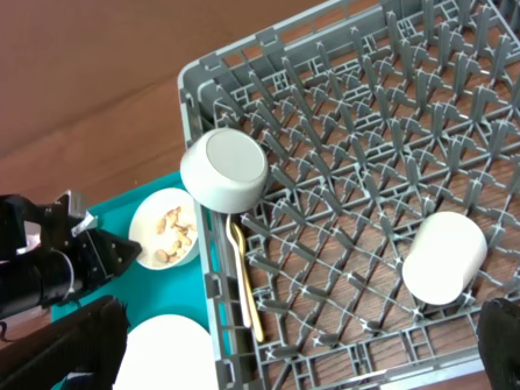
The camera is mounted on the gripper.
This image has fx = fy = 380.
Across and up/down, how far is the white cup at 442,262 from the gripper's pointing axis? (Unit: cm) 12.9 centimetres to the right; 14.4 centimetres down
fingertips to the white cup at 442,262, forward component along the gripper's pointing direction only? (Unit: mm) around 214 millimetres
